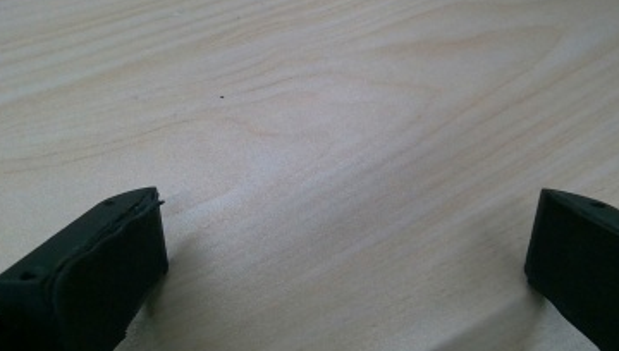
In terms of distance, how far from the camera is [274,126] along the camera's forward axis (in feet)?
0.382

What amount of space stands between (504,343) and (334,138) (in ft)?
0.230

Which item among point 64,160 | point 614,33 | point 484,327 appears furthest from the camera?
point 614,33

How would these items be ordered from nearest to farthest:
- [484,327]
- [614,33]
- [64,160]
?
[484,327] < [64,160] < [614,33]

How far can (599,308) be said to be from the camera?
64mm

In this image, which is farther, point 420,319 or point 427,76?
point 427,76

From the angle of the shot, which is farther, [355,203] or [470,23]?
[470,23]

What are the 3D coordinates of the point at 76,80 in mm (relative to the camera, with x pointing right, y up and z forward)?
(-78, 32, 125)

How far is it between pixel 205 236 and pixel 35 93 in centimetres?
7.9

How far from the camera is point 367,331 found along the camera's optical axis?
0.294 ft

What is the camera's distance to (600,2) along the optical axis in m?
0.141

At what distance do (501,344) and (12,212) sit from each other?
0.441ft

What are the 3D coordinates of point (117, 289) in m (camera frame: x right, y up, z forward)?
(-0.035, -0.021, 0.068)

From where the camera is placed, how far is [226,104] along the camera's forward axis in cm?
12.0

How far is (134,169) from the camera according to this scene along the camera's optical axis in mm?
110

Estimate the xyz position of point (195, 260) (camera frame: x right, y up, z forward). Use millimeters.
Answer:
(-30, -23, 98)

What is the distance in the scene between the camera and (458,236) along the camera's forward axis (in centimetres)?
10.0

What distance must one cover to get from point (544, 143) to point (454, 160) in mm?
29

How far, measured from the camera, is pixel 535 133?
0.115m

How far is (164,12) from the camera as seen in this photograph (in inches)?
5.50

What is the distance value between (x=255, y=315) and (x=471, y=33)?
0.392 feet

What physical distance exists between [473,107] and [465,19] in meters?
0.040

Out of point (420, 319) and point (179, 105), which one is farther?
point (179, 105)
